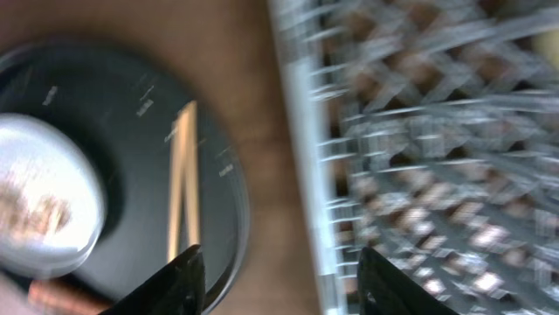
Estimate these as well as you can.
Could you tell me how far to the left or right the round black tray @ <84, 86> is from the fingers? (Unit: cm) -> Something like 21.5 cm to the left.
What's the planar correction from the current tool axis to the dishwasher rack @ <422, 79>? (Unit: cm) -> It's 13.4 cm to the right and 2.8 cm up in the gripper's frame.
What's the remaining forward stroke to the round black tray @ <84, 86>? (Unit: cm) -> 24.2 cm ahead.
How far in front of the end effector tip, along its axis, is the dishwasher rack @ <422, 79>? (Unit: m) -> Approx. 0.198 m.
